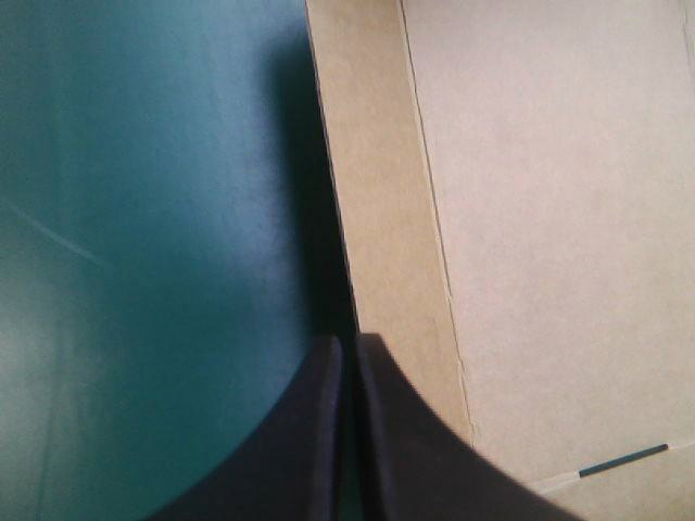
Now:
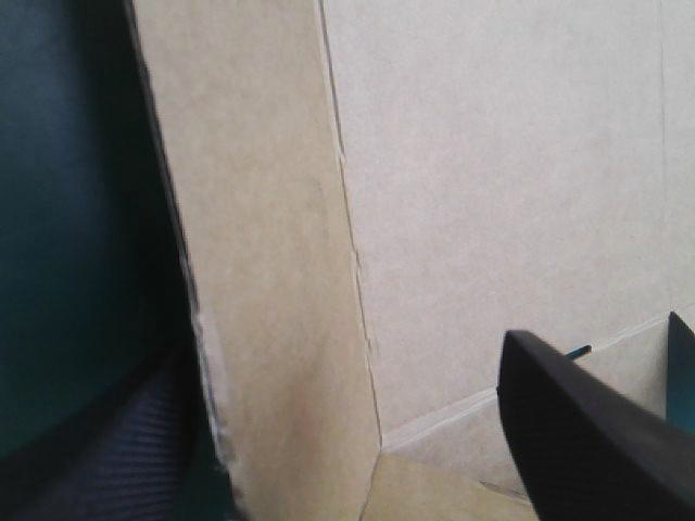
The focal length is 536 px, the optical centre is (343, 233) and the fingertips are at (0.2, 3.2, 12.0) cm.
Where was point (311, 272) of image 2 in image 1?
[427, 375]
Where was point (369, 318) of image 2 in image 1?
[472, 409]
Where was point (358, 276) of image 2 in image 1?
[463, 378]
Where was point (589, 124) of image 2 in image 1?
[649, 266]
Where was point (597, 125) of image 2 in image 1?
[657, 267]
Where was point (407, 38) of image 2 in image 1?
[495, 220]
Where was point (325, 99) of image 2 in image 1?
[437, 264]
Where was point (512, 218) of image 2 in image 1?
[585, 339]
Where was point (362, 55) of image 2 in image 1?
[463, 234]
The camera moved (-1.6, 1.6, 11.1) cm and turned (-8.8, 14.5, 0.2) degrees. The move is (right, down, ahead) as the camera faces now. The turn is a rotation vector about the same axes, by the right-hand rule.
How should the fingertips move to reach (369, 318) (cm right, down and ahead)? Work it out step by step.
In image 1: (472, 409)
Lens distortion: small
Without the rotation = (472, 409) rotated by (8.8, -14.5, -0.2) degrees = (332, 318)
Parallax in x = 332 − 369 = -37 px
Pixels from centre = 332 − 343 = -11 px
Depth = (focal length × move right − pixels from centre × move ahead) ÷ parallax = (536 × (-1.6) − (-11) × 11.1) ÷ (-37) = (-857.6 − (-122.1)) ÷ (-37) = -735.5 ÷ (-37) = 19.9 cm
Right of the camera = (x − centre x) × depth ÷ focal length = (369 − 343) × 19.9 ÷ 536 = 1.0 cm
Down from the camera = (y − centre y) × depth ÷ focal length = (318 − 233) × 19.9 ÷ 536 = 3.2 cm
Offset = (right, down, depth) − fingertips = (1.0, 3.2, 19.9) − (0.2, 3.2, 12.0) = (0.8, 0.0, 7.9) cm
Is that point where the fingertips would close? no
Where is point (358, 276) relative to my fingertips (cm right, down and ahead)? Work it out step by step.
In image 1: (463, 378)
Lens distortion: small
Without the rotation = (463, 378) rotated by (8.8, -14.5, -0.2) degrees = (324, 290)
Parallax in x = 324 − 358 = -34 px
Pixels from centre = 324 − 343 = -19 px
Depth = (focal length × move right − pixels from centre × move ahead) ÷ parallax = (536 × (-1.6) − (-19) × 11.1) ÷ (-34) = (-857.6 − (-210.9)) ÷ (-34) = -646.7 ÷ (-34) = 19.0 cm
Right of the camera = (x − centre x) × depth ÷ focal length = (358 − 343) × 19.0 ÷ 536 = 0.5 cm
Down from the camera = (y − centre y) × depth ÷ focal length = (276 − 233) × 19.0 ÷ 536 = 1.5 cm
Offset = (right, down, depth) − fingertips = (0.5, 1.5, 19.0) − (0.2, 3.2, 12.0) = (0.3, -1.7, 7.0) cm
Is that point where the fingertips would close? no
